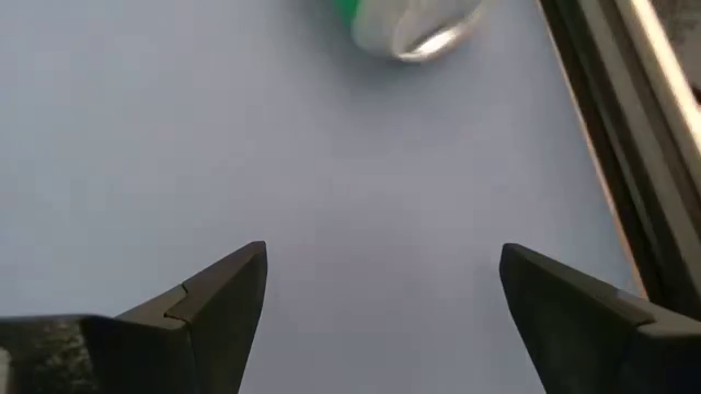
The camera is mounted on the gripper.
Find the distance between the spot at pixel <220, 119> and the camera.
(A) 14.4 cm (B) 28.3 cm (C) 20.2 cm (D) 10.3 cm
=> (A)
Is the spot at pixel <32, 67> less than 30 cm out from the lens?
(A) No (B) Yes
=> (B)
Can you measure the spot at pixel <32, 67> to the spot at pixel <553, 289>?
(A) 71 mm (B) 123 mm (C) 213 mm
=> (C)
